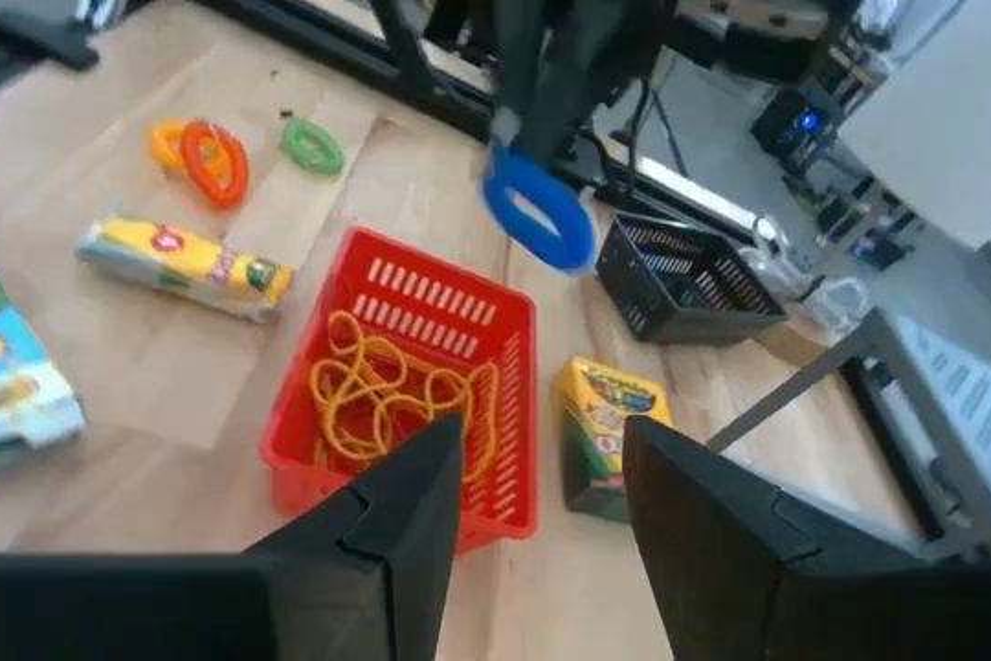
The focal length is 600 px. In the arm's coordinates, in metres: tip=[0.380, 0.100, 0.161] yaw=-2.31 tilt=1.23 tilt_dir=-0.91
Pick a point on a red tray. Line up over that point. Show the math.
Red tray: pixel (441, 291)
Spot straight below the gripper: below the image
Error right in the image ≈ 0.016 m
Error up in the image ≈ 0.204 m
Image right, in the arm's axes = (cos(yaw), sin(yaw)) = (cos(-2.31), sin(-2.31)) = (-0.674, -0.739)
Image up, in the arm's axes = (-sin(yaw), cos(yaw)) = (0.739, -0.674)
Move = error right × image right + error up × image up = 0.016 × (-0.674, -0.739) + 0.204 × (0.739, -0.674) = (0.140, -0.149) m
Goal = tip + move = (0.380, 0.100) + (0.140, -0.149) = (0.520, -0.049) m
Distance to move = √(0.140² + (-0.149)²) = 0.204 m
Already lined up (within 0.02 m)? 0.204 ≥ 0.02, so no
